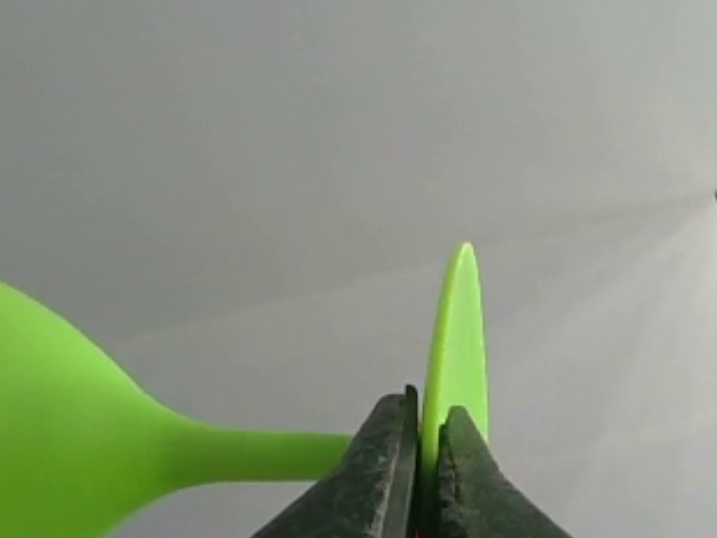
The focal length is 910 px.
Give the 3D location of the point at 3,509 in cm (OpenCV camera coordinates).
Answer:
(-5.7, 3.9, 15.1)

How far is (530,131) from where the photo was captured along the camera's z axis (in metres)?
0.742

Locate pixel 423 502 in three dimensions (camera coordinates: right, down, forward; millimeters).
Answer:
(7, 24, 93)

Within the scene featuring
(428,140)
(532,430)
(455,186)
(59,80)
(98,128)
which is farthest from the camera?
(532,430)

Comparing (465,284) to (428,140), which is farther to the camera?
(428,140)

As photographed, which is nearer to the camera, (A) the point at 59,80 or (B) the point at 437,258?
(A) the point at 59,80

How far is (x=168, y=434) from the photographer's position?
16.2 centimetres

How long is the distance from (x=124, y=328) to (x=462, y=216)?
0.365m

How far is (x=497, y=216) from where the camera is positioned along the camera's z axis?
897mm

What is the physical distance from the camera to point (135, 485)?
0.520 feet

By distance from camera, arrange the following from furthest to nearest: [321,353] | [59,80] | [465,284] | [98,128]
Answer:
[321,353] → [98,128] → [59,80] → [465,284]

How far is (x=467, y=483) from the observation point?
9.7 centimetres

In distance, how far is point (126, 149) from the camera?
2.107 feet

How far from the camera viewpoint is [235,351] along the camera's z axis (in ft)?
3.160

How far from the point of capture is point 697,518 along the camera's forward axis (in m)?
0.838

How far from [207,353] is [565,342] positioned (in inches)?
14.60

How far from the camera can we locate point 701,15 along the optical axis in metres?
0.633

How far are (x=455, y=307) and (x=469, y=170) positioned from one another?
0.653 meters

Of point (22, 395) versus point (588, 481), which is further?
point (588, 481)

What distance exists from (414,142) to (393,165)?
3.9cm

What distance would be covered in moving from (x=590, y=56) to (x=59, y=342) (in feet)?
1.836

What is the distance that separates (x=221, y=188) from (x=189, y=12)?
218mm

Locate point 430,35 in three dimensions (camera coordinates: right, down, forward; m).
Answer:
(0.047, -0.150, 0.589)
